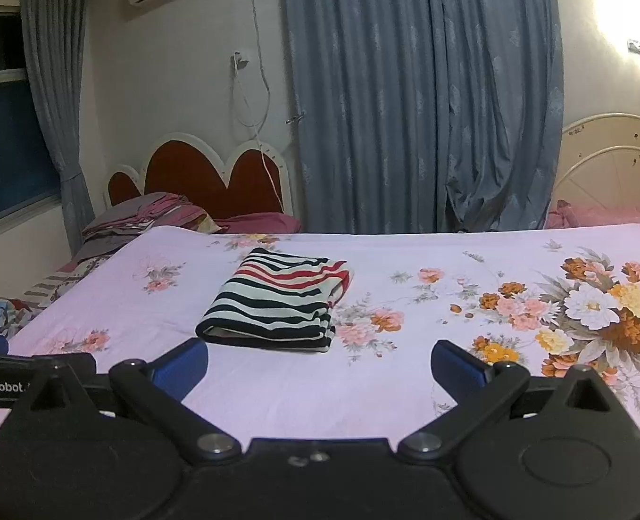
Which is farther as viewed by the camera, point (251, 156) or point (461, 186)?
point (251, 156)

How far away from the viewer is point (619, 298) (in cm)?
49.5

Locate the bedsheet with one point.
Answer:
[423, 363]

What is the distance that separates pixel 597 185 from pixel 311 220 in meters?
1.772

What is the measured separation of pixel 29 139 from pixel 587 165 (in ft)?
11.424

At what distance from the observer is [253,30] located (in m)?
1.754

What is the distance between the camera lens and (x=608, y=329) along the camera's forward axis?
0.435 metres

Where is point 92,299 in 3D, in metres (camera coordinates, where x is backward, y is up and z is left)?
(-0.697, -0.093, 0.535)

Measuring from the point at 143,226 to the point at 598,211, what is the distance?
253.4 cm

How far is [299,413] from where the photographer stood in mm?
402

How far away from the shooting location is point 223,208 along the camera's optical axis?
2164 mm

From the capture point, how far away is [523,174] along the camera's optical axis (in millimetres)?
1582

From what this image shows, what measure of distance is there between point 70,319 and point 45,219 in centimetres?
180.8

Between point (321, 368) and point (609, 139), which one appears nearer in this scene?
point (321, 368)

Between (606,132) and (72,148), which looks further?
(72,148)

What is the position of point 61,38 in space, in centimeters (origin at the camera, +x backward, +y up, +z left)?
(-153.9, 151.3, 176.7)

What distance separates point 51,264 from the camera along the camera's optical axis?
185.6cm

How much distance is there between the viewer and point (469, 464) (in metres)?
0.049
